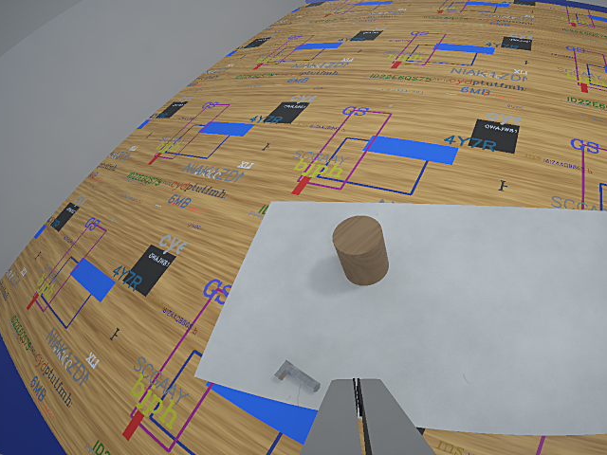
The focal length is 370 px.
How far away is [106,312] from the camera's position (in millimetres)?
373

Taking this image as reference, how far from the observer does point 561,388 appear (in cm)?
19.2

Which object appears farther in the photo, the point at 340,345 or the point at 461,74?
the point at 461,74

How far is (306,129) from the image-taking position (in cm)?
48.9

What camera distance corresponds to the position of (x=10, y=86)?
0.457 meters

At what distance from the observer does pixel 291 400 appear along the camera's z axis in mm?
254

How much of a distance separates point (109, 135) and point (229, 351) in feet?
1.847

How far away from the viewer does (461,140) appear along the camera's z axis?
386mm

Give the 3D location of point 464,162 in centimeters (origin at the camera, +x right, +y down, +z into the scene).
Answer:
(17.1, -7.0, 36.2)

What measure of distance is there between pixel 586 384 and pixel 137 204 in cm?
55.6

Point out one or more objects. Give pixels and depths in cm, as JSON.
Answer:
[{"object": "hex key", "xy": [297, 376], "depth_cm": 25.8}, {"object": "cylinder", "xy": [361, 249], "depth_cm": 27.1}]

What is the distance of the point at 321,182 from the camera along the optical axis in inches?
15.98

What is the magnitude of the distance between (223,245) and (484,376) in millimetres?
282

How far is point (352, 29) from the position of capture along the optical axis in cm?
72.5

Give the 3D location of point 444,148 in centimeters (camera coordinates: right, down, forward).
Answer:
(15.8, -9.0, 38.5)

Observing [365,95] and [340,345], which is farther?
[365,95]

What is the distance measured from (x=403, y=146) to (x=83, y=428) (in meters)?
0.461
